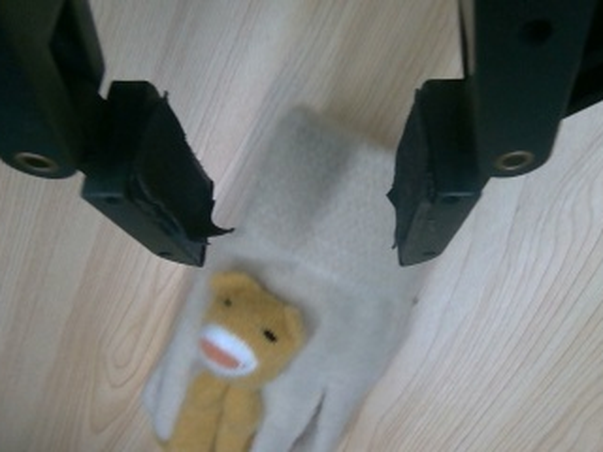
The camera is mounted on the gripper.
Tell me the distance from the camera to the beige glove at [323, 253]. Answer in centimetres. 16.7 cm.
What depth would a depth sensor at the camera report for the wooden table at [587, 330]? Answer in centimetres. 18.2 cm.
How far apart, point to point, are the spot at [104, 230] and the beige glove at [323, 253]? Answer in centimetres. 11.4 cm.
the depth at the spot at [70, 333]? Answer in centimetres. 23.1 cm.
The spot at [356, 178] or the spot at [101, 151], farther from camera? The spot at [356, 178].
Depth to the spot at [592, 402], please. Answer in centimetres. 19.1 cm.
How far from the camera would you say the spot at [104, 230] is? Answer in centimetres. 20.9 cm.
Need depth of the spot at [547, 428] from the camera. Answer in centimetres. 20.0 cm.
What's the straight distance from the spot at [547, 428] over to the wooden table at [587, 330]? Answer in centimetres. 5.8 cm.
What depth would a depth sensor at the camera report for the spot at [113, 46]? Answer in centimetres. 18.2 cm.
